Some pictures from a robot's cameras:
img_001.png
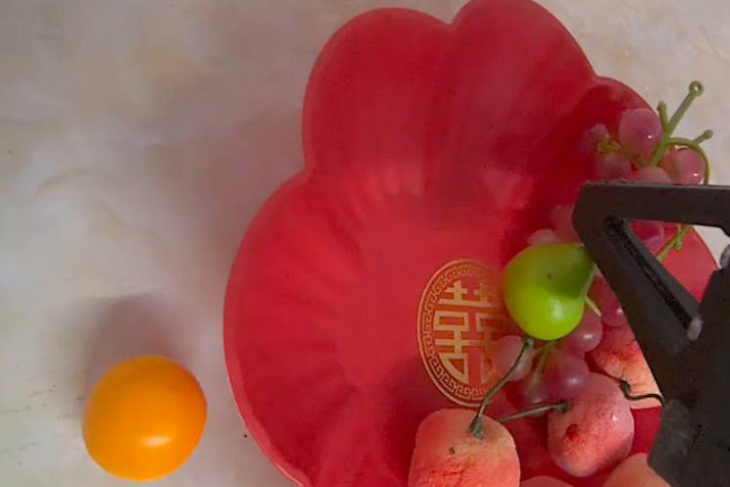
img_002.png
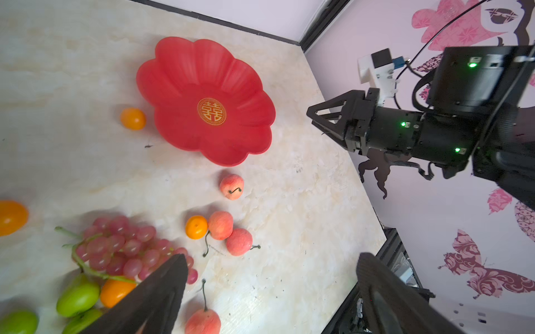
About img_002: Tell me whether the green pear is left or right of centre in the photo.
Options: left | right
left
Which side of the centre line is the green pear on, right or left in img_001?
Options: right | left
right
